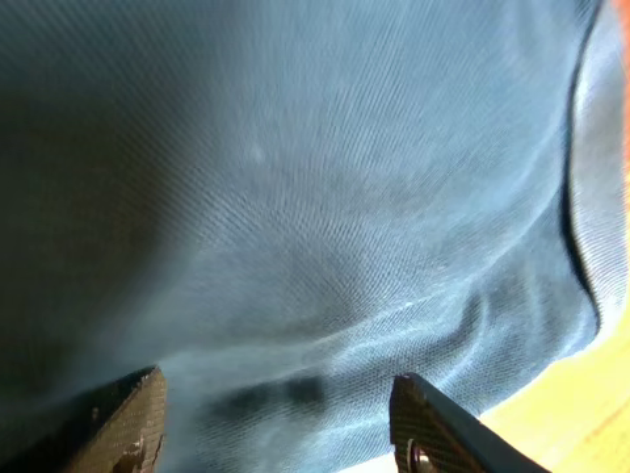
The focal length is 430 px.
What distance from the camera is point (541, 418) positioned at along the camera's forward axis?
261 millimetres

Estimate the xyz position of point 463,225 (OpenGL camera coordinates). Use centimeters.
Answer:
(5.8, 0.4, -17.2)

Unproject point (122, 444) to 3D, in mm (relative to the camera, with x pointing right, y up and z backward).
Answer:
(-34, -37, -72)

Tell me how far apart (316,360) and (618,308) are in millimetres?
201

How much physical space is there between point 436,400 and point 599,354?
0.251m

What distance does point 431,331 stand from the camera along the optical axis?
0.176 metres

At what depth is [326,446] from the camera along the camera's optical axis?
15.8 cm

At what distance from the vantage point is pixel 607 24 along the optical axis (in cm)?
18.2

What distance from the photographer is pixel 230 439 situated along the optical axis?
145 millimetres

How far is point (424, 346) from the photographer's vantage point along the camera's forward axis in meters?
0.176

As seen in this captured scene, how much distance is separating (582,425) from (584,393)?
0.026 meters

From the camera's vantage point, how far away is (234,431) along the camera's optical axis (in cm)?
14.6

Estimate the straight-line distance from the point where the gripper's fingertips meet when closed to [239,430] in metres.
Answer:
0.064

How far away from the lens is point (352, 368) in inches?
6.29

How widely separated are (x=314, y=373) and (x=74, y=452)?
106 mm

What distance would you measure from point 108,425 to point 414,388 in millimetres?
55

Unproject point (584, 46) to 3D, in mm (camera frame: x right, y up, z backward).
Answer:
(109, 77, -180)

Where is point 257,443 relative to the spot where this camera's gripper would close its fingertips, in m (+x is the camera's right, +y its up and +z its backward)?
(-0.012, -0.039, -0.054)

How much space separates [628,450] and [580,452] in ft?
0.206

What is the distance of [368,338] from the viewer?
0.527 ft
